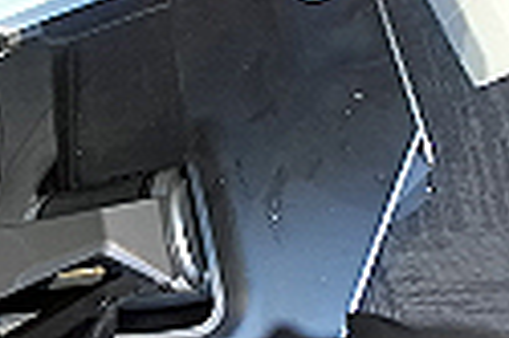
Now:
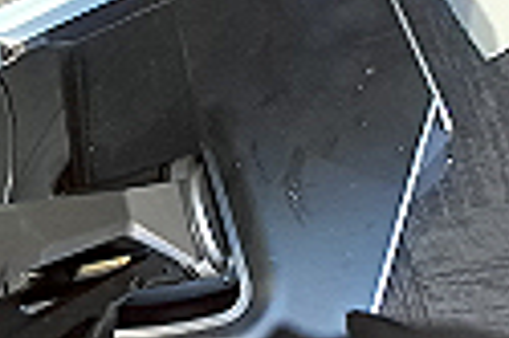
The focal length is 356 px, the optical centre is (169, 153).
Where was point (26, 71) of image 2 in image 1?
[14, 67]
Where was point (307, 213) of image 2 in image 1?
[286, 235]
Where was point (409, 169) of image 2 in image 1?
[388, 196]
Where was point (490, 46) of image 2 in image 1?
[481, 75]
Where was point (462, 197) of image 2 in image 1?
[441, 220]
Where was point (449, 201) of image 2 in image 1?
[429, 225]
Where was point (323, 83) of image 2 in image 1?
[312, 105]
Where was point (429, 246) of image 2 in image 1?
[405, 265]
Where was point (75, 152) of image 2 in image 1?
[62, 153]
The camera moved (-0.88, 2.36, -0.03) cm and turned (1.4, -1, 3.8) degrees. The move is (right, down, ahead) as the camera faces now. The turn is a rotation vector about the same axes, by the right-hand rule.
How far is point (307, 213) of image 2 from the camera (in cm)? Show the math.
In image 1: (286, 235)
Lens distortion: small
With the camera's turn undone = (286, 235) rotated by (-1.4, 1, -3.8) degrees = (299, 236)
Parallax in y = 236 − 213 = 23 px
Pixels from centre = 236 − 153 = 83 px
Depth = (focal length × move down − pixels from centre × move ahead) ÷ parallax = (356 × 2.36 − 83 × (-0.03)) ÷ 23 = (840.16 − (-2.49)) ÷ 23 = 842.65 ÷ 23 = 36.6 cm
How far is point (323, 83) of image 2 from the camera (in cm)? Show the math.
In image 1: (312, 105)
Lens distortion: small
With the camera's turn undone = (312, 105) rotated by (-1.4, 1, -3.8) degrees = (316, 104)
Parallax in y = 104 − 83 = 21 px
Pixels from centre = 104 − 153 = -49 px
Depth = (focal length × move down − pixels from centre × move ahead) ÷ parallax = (356 × 2.36 − (-49) × (-0.03)) ÷ 21 = (840.16 − 1.47) ÷ 21 = 838.69 ÷ 21 = 39.9 cm
